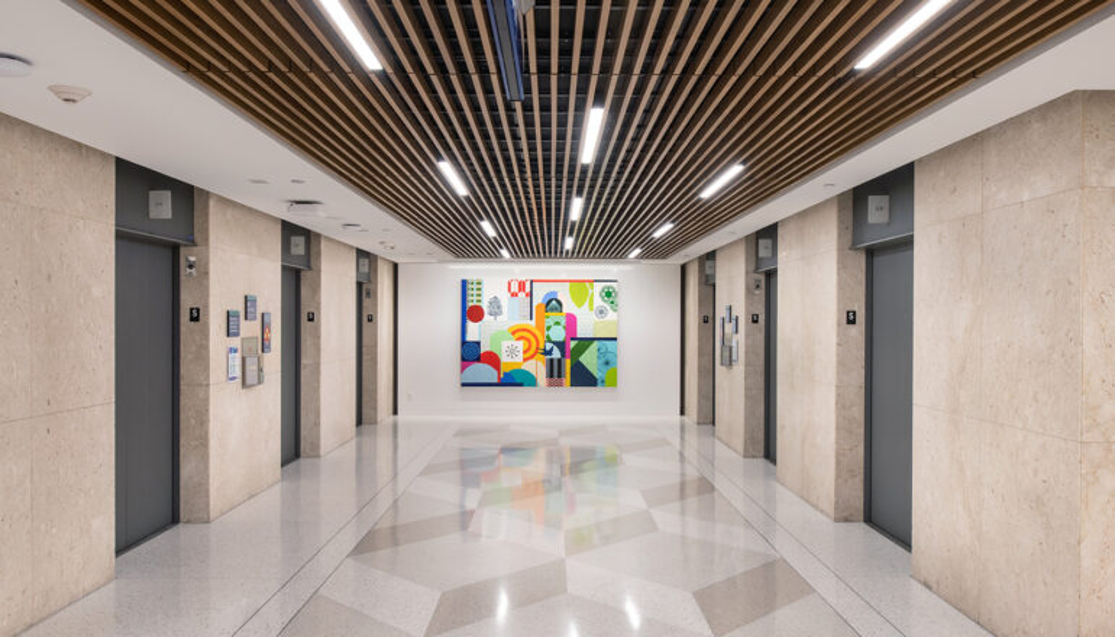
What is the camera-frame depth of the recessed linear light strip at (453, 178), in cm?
616.6
